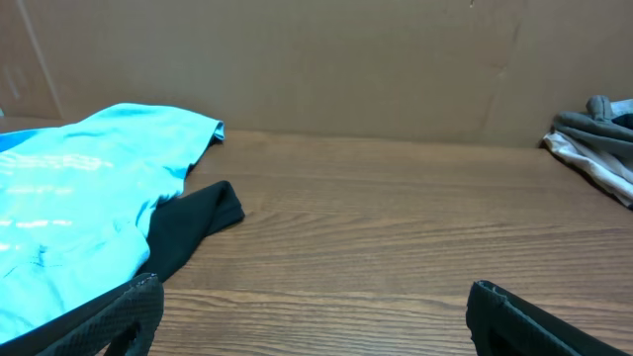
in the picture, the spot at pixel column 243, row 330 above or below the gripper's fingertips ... Below
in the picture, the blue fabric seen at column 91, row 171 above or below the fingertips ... Above
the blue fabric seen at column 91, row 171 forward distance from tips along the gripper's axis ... 29.3 cm
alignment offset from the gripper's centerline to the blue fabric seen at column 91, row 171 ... Left 28.5 cm, then down 9.6 cm
